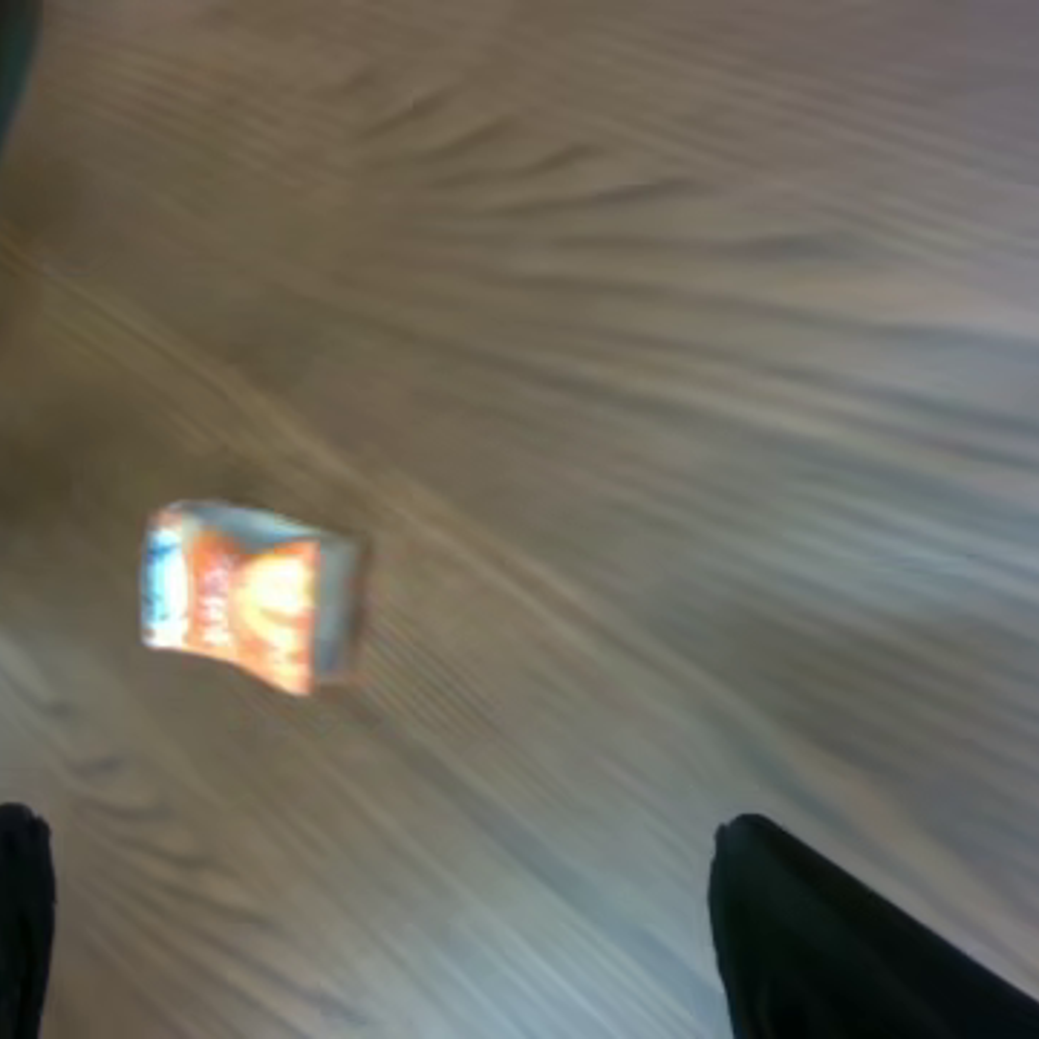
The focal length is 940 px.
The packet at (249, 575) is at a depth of 307 millimeters.
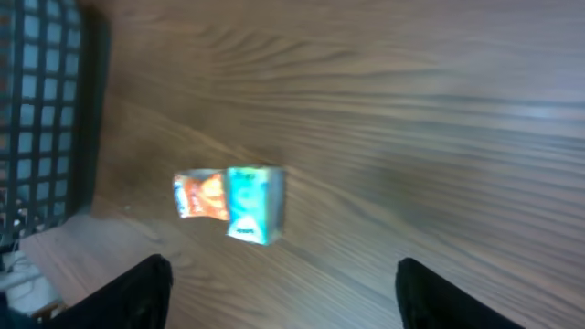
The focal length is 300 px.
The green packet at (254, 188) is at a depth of 278 millimeters.
